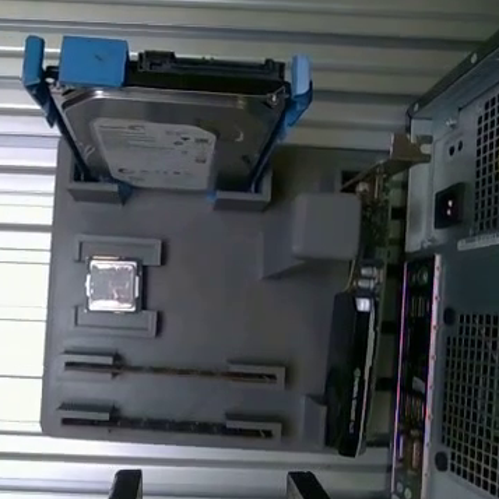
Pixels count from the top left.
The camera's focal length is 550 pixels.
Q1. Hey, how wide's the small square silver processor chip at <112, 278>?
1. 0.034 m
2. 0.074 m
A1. 1.

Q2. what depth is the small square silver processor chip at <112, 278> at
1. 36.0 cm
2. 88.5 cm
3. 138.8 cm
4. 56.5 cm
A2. 1.

